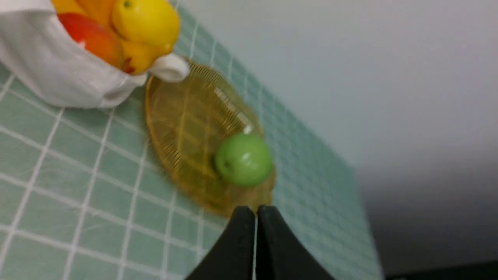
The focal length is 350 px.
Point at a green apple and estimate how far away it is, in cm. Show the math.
Pixel: (243, 159)
Endpoints: (216, 169), (270, 152)
Apparent size = √((270 − 216)² + (169 − 152)²) = 57 px
Physical size ≈ 6.7 cm
Depth = focal length × physical size / apparent size = 350 × 6.7 / 57 = 41.1 cm
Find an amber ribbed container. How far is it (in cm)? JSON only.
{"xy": [183, 128], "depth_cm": 40.7}
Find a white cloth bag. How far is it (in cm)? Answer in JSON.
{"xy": [58, 74], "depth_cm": 27.2}
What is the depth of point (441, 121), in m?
0.740
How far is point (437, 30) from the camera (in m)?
0.603
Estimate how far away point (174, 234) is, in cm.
34.7
